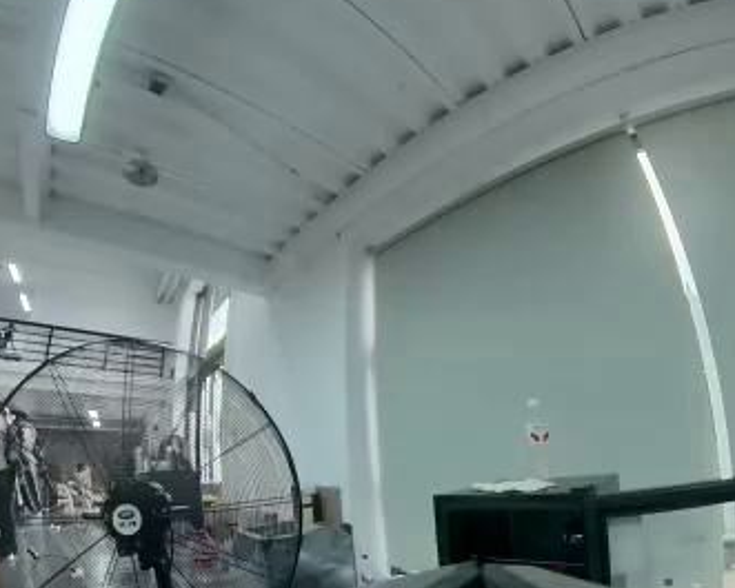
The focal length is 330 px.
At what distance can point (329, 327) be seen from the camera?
7.982 feet

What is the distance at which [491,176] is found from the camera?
6.149ft

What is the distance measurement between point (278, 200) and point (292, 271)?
2.238ft

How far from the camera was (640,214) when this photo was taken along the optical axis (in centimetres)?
117.1

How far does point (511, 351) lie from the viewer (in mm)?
1447

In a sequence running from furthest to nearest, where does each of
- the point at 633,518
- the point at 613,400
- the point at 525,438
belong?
the point at 525,438, the point at 613,400, the point at 633,518

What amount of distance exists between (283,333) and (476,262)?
6.038 feet

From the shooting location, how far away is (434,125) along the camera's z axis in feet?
6.788

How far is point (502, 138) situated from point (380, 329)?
4.529 feet

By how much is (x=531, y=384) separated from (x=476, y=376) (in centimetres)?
31.7

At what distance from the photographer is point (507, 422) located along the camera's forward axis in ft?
4.391

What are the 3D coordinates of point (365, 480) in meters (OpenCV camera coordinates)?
(-0.063, 1.089, 1.816)

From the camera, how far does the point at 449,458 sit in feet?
4.997

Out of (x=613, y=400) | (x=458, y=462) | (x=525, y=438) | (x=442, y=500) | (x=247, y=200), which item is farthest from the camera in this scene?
(x=247, y=200)

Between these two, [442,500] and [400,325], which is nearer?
[442,500]

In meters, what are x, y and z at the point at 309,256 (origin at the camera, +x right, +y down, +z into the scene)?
(-0.488, -0.323, 3.028)

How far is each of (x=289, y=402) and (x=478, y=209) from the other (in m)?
1.932

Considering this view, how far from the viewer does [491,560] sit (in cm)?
59.8

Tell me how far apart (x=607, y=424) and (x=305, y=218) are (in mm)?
2708

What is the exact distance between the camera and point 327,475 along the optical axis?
1.964m

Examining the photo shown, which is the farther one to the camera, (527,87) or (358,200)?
(358,200)

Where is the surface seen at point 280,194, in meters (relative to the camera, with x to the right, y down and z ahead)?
(-0.669, -0.769, 2.736)
